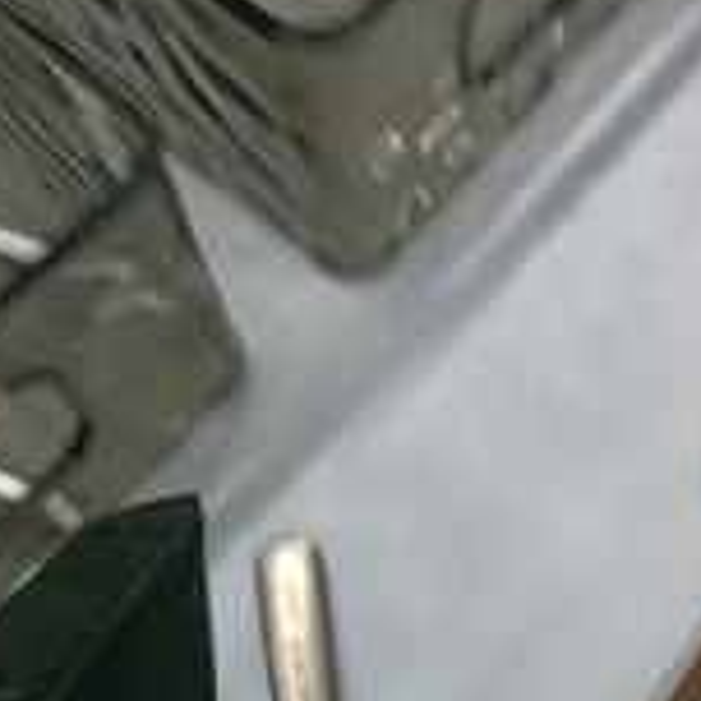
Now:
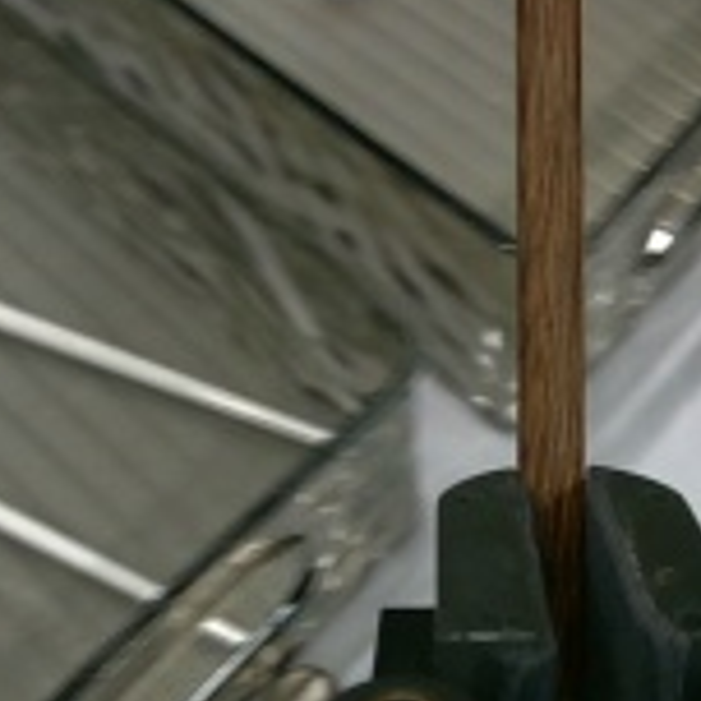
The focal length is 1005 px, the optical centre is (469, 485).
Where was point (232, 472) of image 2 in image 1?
hidden
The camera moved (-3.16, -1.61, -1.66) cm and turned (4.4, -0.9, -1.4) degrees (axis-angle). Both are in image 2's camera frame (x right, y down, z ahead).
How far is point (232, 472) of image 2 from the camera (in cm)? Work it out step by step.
Match in image 1: hidden, so can't triangulate
Depth ≈ 22.9 cm
